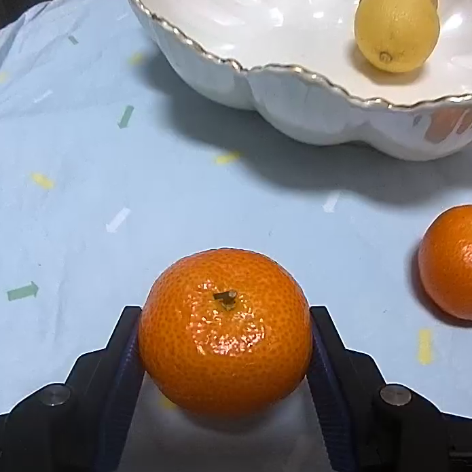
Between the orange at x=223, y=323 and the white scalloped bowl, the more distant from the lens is the white scalloped bowl.
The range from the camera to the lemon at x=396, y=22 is 20.5 cm.
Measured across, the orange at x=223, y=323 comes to 4.3 cm.
